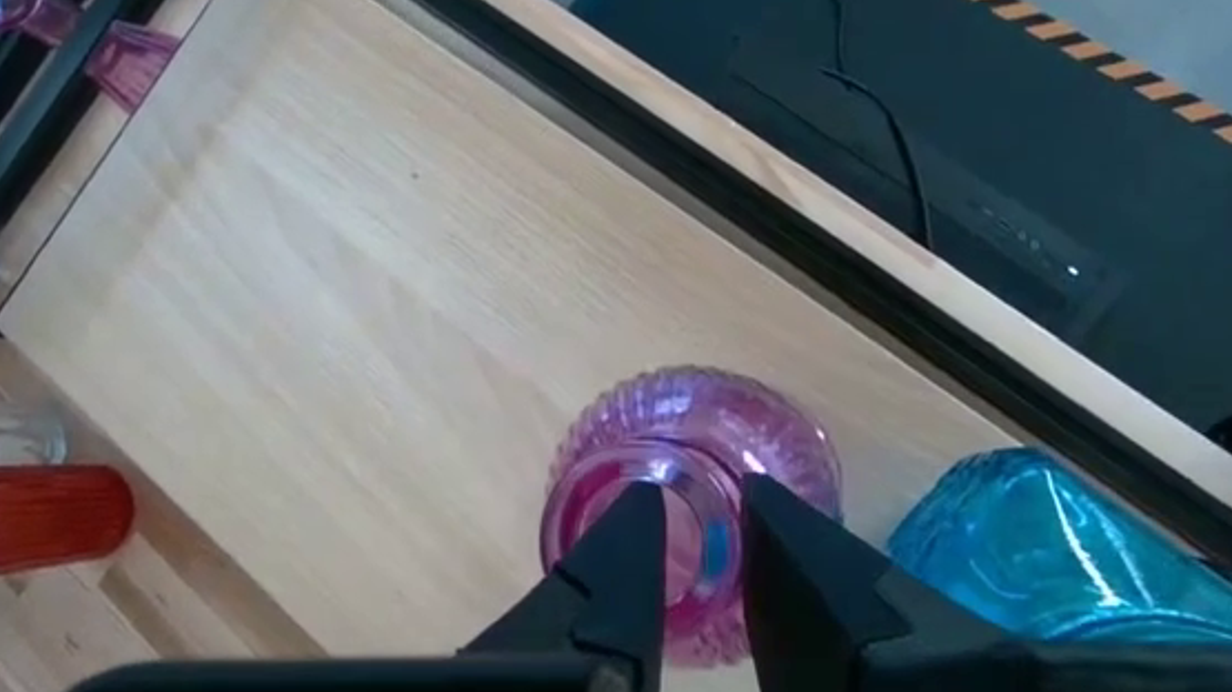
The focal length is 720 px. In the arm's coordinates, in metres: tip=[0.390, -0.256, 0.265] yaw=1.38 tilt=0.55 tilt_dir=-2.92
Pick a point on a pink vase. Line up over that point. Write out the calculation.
Pink vase: pixel (143, 52)
Going straight down, the gripper lands at: (759, 497)
Offset right in the picture ≈ -0.307 m
Offset up in the picture ≈ 0.222 m
Picture right, in the arm's axes = (cos(yaw), sin(yaw)) = (cos(1.38), sin(1.38)) = (0.190, 0.982)
Picture up, in the arm's axes = (-sin(yaw), cos(yaw)) = (-0.982, 0.190)
Move = offset right × picture right + offset up × picture up = -0.307 × (0.190, 0.982) + 0.222 × (-0.982, 0.190) = (-0.276, -0.259) m
New position = tip + move = (0.390, -0.256) + (-0.276, -0.259) = (0.114, -0.515) m
Length of the move = √((-0.276)² + (-0.259)²) = 0.378 m
Already lined up (within 0.02 m)? 0.378 ≥ 0.02, so no
